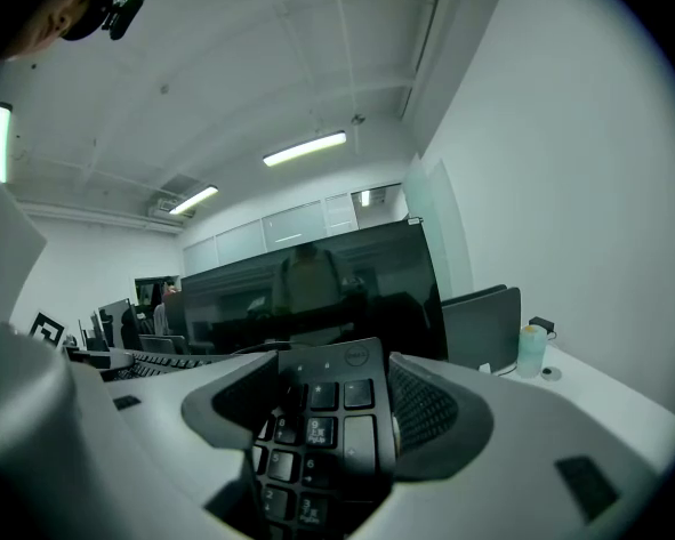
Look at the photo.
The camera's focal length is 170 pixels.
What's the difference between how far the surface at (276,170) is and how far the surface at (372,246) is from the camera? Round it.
8 feet

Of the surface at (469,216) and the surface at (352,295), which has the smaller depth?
The surface at (352,295)

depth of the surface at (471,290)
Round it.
6 feet

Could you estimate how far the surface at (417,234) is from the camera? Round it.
1 foot

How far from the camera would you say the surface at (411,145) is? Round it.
8 feet

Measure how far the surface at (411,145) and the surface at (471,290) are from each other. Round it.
8 feet

